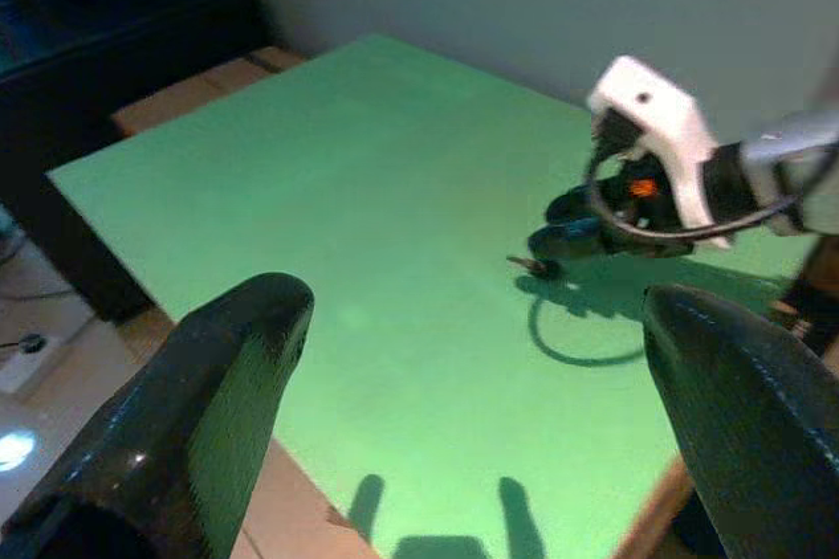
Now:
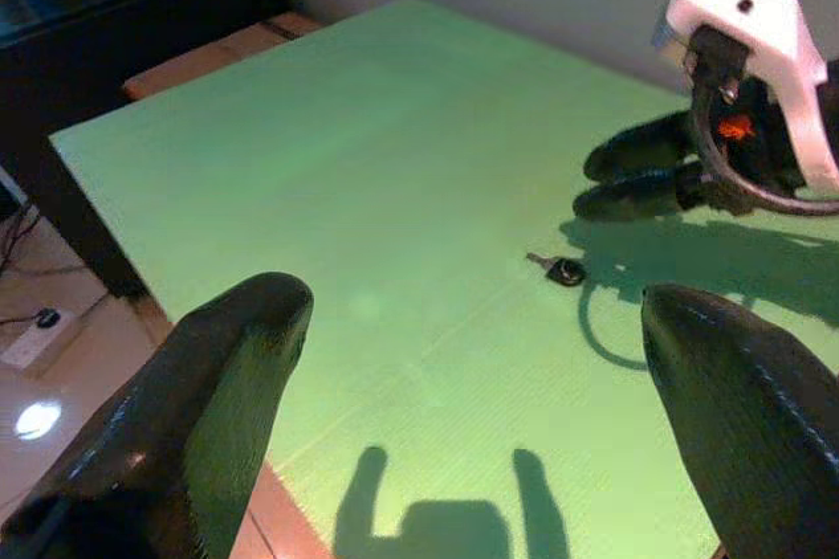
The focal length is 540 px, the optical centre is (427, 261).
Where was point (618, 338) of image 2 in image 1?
[571, 343]
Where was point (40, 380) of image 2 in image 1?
[25, 405]
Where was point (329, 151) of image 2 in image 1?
[313, 180]
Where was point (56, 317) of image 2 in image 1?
[42, 342]
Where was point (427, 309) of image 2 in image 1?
[405, 320]
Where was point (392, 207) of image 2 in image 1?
[372, 230]
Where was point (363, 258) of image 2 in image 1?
[347, 277]
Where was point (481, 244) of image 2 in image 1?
[452, 261]
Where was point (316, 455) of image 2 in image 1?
[310, 448]
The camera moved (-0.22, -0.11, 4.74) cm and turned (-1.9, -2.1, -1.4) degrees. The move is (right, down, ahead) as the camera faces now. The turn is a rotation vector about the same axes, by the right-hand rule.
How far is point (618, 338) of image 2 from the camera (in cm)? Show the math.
Same point in image 1: (571, 343)
Lens distortion: small
Corrected for the turn = (571, 343) rotated by (1.9, 2.1, 1.4) degrees = (590, 329)
Disparity in x = 590 - 618 = -28 px
Pixels from centre = 590 - 427 = 163 px
Depth = (focal length · move right - pixels from centre · move ahead) / disparity = (540 · (-0.22) - 163 · 4.74) / (-28) = (-118.8 - 772.62) / (-28) = -891.42 / (-28) = 31.8 cm
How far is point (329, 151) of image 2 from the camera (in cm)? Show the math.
Same point in image 1: (313, 180)
Lens distortion: small
Corrected for the turn = (313, 180) rotated by (1.9, 2.1, 1.4) degrees = (335, 160)
Disparity in y = 160 - 151 = 9 px, too small to triangulate
Depth ≈ 46.5 cm
